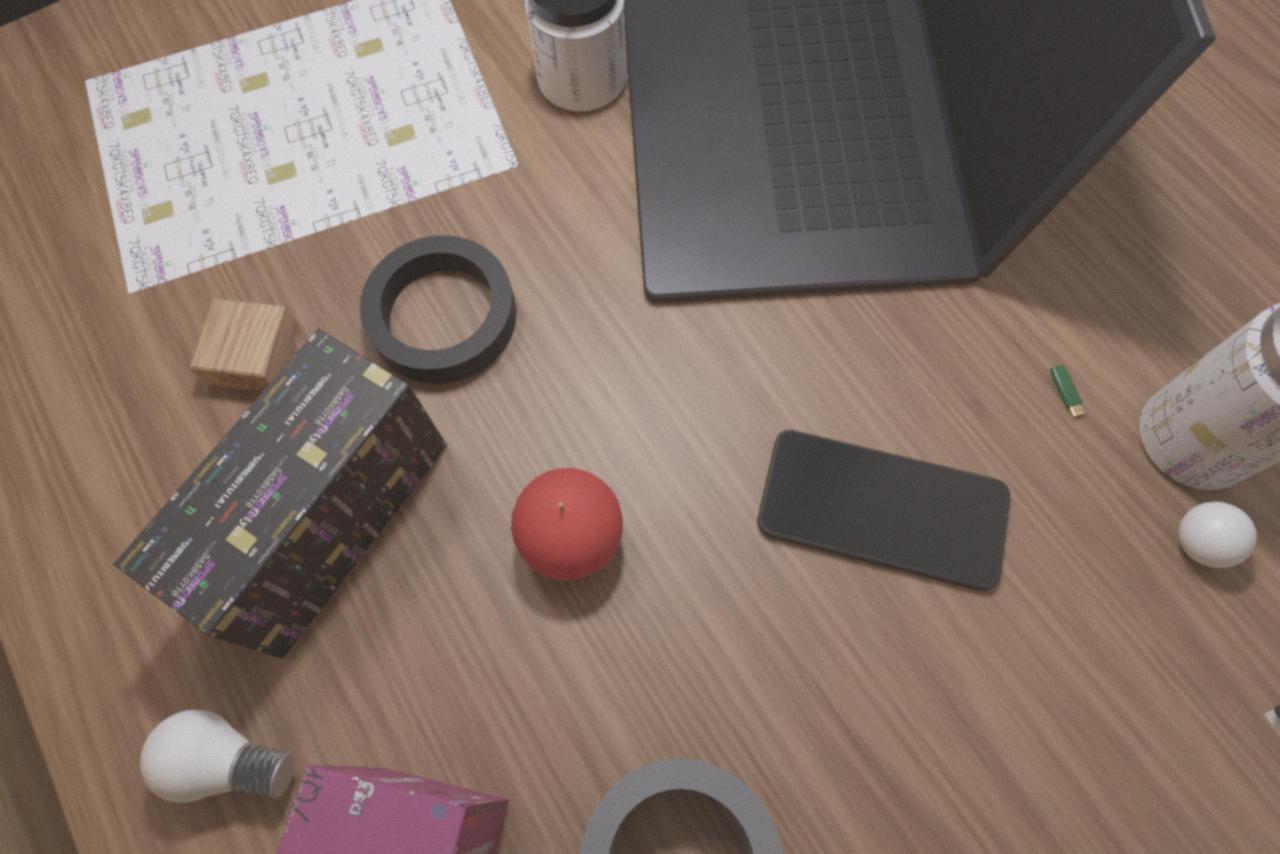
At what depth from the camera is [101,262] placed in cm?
65.3

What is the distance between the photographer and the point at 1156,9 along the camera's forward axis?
0.45m

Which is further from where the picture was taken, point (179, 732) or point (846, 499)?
point (846, 499)

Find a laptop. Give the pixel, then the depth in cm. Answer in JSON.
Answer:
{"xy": [876, 132], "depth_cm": 66.7}

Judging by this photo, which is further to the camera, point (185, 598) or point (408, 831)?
point (185, 598)

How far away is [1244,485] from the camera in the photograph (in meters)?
0.58

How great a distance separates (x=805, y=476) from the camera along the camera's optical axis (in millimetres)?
575

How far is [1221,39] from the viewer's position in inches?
27.98

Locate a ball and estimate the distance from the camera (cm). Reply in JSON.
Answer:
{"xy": [1217, 534], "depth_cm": 52.8}

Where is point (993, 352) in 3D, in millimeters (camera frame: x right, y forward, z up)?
(244, 614, 51)

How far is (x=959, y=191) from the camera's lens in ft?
2.12

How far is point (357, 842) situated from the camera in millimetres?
395

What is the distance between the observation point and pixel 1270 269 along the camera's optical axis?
0.63 m

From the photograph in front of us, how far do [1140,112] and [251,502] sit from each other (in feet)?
1.70

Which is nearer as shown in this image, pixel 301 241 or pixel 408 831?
pixel 408 831

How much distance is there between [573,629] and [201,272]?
379 millimetres

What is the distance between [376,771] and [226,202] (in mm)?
438

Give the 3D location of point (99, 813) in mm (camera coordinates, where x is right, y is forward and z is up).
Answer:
(-314, 516, -224)

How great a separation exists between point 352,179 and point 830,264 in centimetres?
36.3
